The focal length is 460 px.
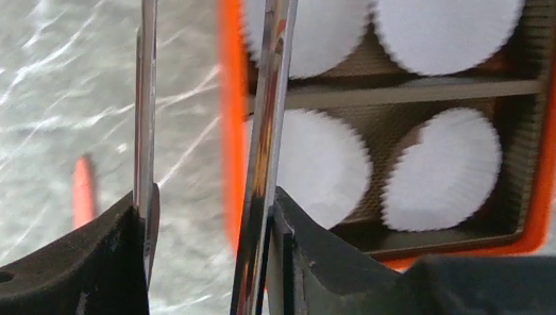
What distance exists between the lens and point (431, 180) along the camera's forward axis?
315 mm

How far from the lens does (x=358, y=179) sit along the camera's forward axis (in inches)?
12.01

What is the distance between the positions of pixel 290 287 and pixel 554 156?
278 millimetres

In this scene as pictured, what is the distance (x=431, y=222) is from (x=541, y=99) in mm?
103

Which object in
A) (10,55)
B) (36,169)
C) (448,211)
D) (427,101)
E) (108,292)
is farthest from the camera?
(448,211)

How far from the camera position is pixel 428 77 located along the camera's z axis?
0.974 feet

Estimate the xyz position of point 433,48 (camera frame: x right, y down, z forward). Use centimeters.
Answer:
(9.5, -6.8, 29.4)

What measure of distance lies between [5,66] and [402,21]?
23.8cm

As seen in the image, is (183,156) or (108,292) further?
(183,156)

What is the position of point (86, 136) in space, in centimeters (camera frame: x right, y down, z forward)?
(-11.9, -1.3, 27.5)

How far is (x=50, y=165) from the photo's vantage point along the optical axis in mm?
274

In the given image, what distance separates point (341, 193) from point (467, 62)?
114mm

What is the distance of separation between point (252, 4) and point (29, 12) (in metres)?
0.128

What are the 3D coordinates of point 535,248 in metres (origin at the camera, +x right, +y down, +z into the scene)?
(0.166, 0.058, 0.320)

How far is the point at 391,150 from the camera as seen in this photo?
303 millimetres

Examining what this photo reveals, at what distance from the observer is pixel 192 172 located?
0.301 m

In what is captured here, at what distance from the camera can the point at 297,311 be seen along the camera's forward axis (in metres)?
0.076

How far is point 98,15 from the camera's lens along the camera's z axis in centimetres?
25.7

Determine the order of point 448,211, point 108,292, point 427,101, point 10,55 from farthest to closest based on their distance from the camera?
point 448,211, point 427,101, point 10,55, point 108,292

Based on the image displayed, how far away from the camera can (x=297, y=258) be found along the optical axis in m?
0.086

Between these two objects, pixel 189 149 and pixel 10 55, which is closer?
pixel 10 55

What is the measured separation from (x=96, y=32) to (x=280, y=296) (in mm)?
221
